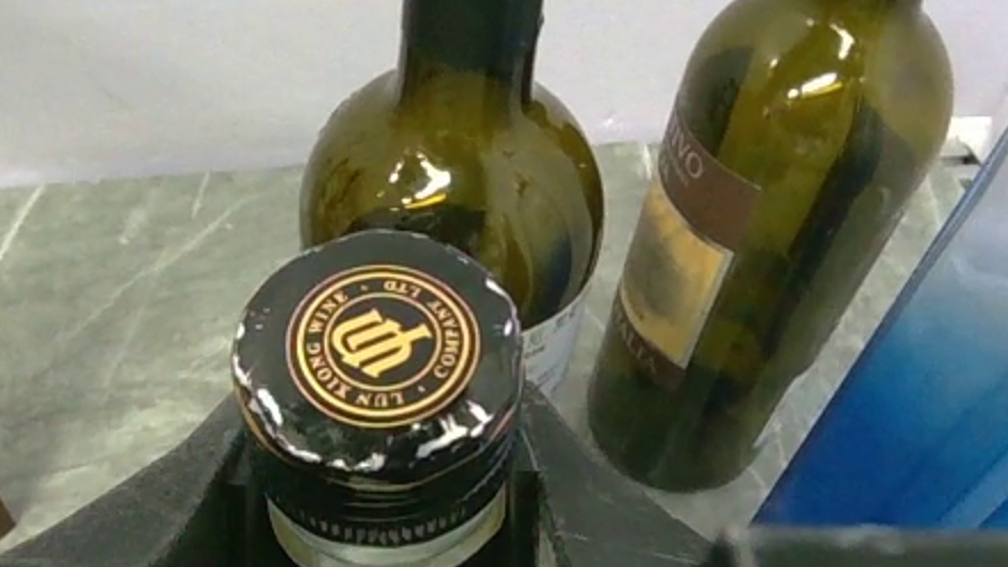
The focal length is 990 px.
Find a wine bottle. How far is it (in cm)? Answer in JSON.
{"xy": [812, 104], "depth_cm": 25.9}
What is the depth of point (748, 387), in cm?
34.3
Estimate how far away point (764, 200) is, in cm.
27.7
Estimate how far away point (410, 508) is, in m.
0.094
